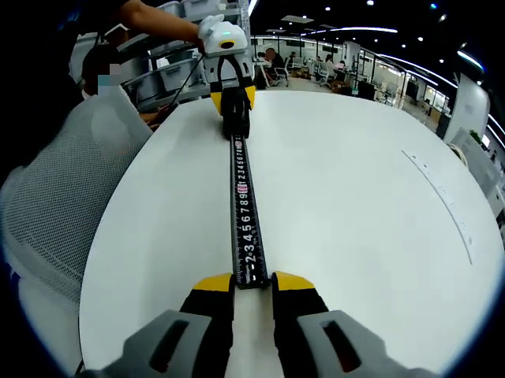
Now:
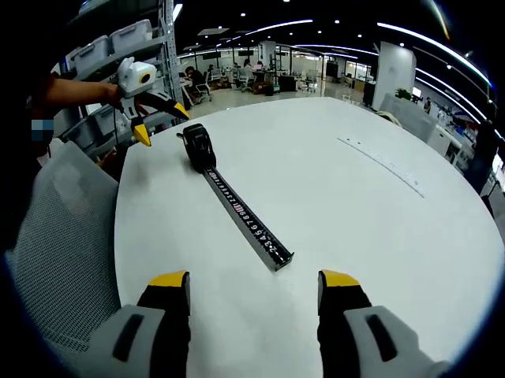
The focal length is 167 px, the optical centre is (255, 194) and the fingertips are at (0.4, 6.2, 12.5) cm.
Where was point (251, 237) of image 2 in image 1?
[234, 230]
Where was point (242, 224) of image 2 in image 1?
[234, 211]
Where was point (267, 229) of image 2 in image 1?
[259, 228]
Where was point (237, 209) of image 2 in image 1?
[240, 190]
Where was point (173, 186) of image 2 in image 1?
[196, 147]
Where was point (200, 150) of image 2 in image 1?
[232, 112]
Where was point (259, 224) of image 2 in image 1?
[254, 217]
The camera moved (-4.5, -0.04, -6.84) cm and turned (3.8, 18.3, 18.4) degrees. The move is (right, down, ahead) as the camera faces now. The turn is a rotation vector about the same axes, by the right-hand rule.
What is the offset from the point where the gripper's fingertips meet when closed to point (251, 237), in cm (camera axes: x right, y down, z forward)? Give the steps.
In image 1: (234, 230)
Lens distortion: small
With the camera's turn undone = (234, 230) rotated by (-3.8, -18.3, -18.4) degrees = (192, 260)
Parallax in x = 192 - 251 = -59 px
Pixels from centre = 192 - 255 = -63 px
Depth = (focal length × move right - pixels from centre × move ahead) / parallax = (167 × (-4.5) - (-63) × (-6.84)) / (-59) = (-751.5 - 430.92) / (-59) = -1182.42 / (-59) = 20.0 cm
Right of the camera ≈ -0.5 cm
Down from the camera ≈ 5.3 cm
Offset = (right, down, depth) - fingertips = (-0.5, 5.3, 20.0) - (0.4, 6.2, 12.5) = (-0.9, -0.9, 7.5) cm
If I closed now, would that point be between the fingertips? no
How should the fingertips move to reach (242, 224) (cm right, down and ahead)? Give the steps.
In image 1: (234, 211)
Lens distortion: small
With the camera's turn undone = (234, 211) rotated by (-3.8, -18.3, -18.4) degrees = (185, 240)
Parallax in x = 185 - 242 = -57 px
Pixels from centre = 185 - 255 = -70 px
Depth = (focal length × move right - pixels from centre × move ahead) / parallax = (167 × (-4.5) - (-70) × (-6.84)) / (-57) = (-751.5 - 478.8) / (-57) = -1230.3 / (-57) = 21.6 cm
Right of the camera = (x - centre x) × depth / focal length = (242 - 255) × 21.6 / 167 = -1.7 cm
Down from the camera = (y - centre y) × depth / focal length = (224 - 194) × 21.6 / 167 = 3.9 cm
Offset = (right, down, depth) - fingertips = (-1.7, 3.9, 21.6) - (0.4, 6.2, 12.5) = (-2.1, -2.3, 9.1) cm
If I closed now, would that point be between the fingertips? no
